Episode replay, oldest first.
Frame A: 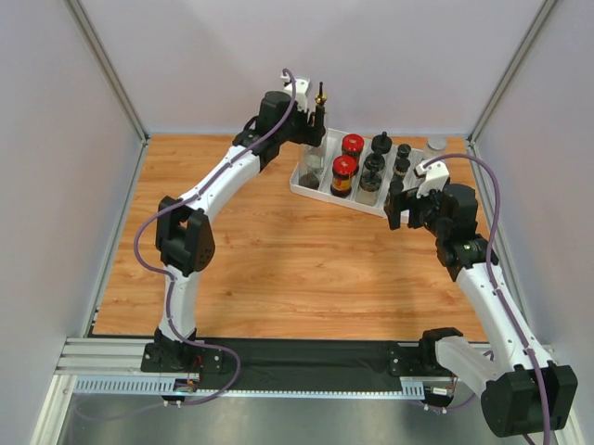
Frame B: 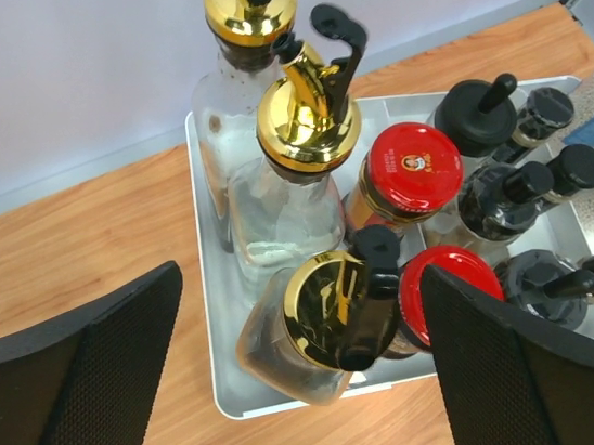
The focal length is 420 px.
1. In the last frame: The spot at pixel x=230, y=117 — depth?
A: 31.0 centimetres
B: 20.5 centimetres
B
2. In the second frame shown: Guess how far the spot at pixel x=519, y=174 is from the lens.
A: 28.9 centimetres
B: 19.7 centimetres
A
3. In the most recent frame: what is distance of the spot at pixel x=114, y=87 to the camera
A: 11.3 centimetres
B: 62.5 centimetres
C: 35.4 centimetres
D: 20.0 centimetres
C
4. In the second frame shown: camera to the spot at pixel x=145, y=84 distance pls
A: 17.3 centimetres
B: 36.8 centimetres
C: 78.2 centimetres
B
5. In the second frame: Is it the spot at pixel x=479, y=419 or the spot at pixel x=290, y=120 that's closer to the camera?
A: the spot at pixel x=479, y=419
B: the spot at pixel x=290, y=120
A
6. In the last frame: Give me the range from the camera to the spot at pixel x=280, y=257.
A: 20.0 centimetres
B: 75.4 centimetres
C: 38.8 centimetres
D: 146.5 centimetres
A
